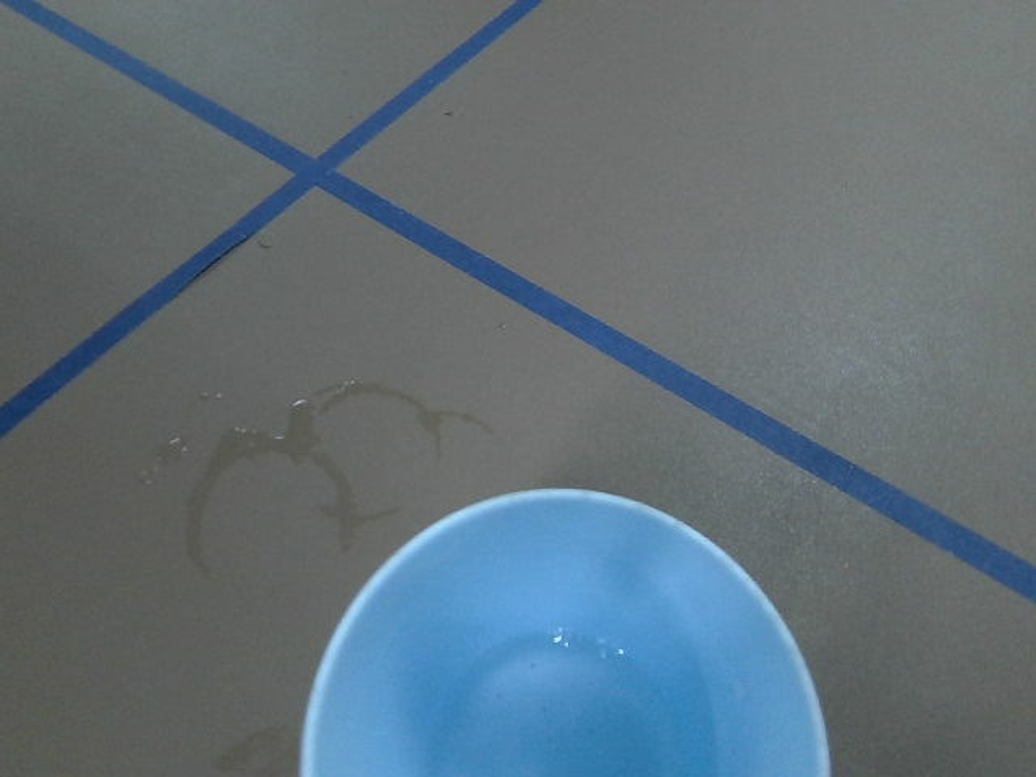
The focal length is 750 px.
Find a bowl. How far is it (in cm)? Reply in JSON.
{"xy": [552, 632], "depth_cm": 17.7}
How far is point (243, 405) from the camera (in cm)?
23.6
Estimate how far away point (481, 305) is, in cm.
25.4
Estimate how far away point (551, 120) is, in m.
0.302
